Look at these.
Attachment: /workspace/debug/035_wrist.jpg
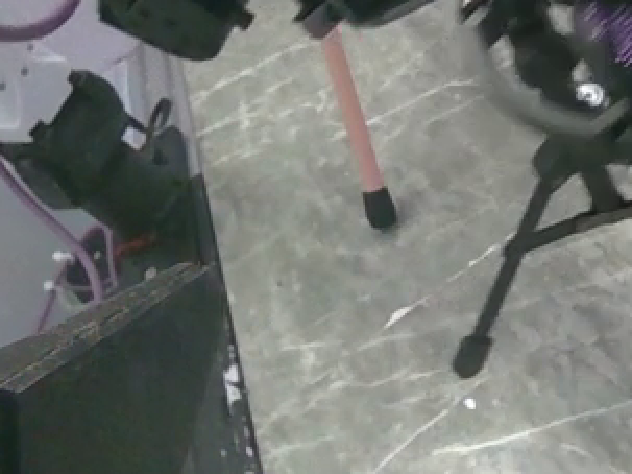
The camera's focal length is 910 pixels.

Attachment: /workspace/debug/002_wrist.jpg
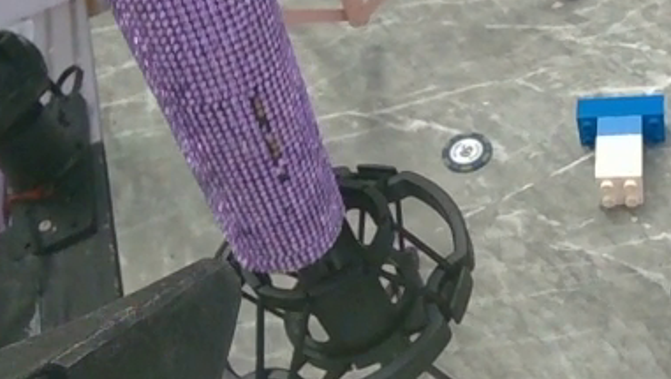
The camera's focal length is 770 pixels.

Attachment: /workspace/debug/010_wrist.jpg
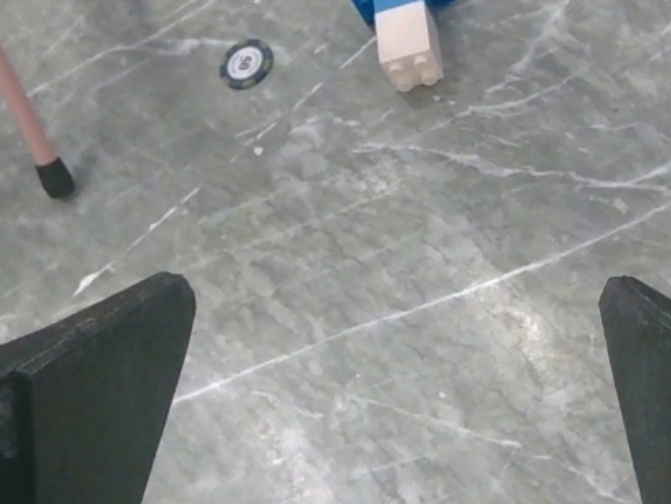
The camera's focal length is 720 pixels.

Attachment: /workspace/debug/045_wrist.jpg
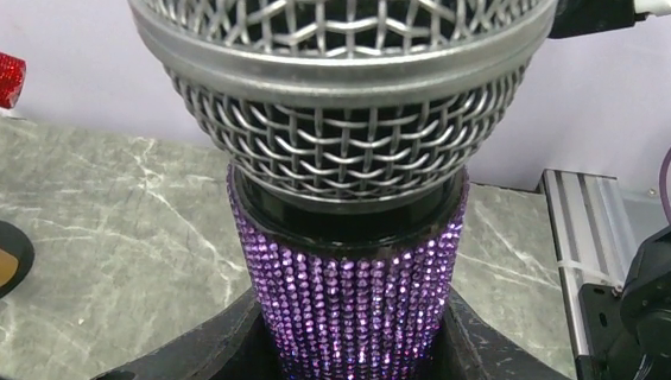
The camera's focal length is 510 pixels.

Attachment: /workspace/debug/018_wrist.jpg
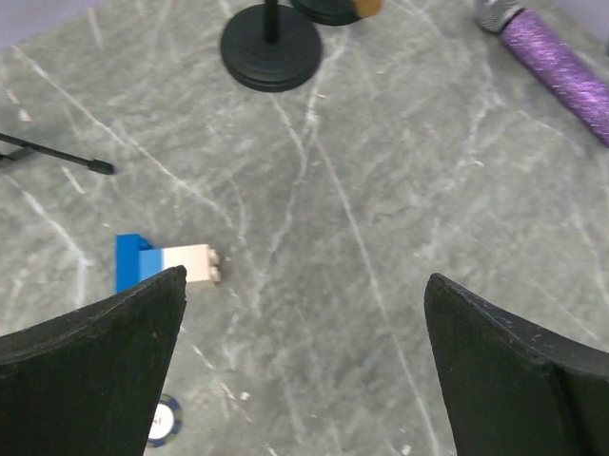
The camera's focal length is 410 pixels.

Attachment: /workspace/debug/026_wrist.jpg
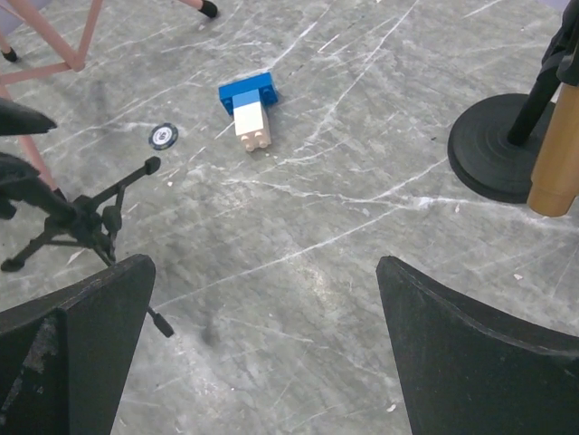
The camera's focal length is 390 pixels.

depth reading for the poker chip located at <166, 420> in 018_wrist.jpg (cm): 34
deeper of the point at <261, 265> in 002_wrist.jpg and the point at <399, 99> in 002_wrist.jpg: point at <399, 99> in 002_wrist.jpg
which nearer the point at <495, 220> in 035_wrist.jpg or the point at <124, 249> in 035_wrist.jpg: point at <495, 220> in 035_wrist.jpg
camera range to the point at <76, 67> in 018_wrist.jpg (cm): 45
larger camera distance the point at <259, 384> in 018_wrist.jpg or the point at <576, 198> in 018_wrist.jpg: point at <576, 198> in 018_wrist.jpg
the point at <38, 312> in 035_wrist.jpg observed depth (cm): 82
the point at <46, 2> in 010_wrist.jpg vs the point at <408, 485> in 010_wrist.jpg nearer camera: point at <408, 485> in 010_wrist.jpg
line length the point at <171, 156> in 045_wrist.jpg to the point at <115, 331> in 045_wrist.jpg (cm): 25
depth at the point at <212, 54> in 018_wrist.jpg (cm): 47
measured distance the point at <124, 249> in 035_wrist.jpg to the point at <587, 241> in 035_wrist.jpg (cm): 41
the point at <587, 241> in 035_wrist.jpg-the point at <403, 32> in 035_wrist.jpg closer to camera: point at <587, 241> in 035_wrist.jpg
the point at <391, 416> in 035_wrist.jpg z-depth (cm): 52
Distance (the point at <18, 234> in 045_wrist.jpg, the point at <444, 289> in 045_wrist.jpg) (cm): 53
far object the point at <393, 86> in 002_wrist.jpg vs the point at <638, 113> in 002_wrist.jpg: point at <393, 86> in 002_wrist.jpg
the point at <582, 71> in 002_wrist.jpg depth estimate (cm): 62
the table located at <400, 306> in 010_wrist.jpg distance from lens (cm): 40
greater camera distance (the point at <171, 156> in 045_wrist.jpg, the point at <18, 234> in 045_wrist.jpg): point at <171, 156> in 045_wrist.jpg
